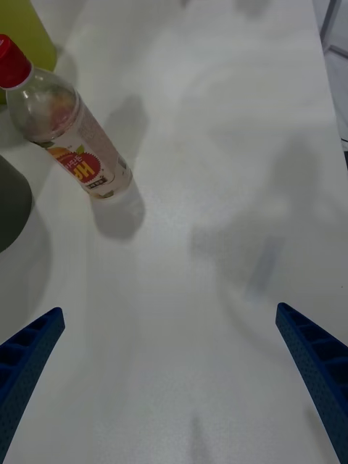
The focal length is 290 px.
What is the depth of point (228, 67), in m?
0.417
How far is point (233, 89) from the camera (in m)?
0.404
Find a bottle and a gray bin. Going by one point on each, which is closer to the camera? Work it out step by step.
Bottle: pixel (67, 129), depth ~ 26.2 cm
Gray bin: pixel (11, 206), depth ~ 37.9 cm
Compare the depths: 26.2 < 37.9
Closer: bottle
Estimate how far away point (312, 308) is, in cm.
30.3
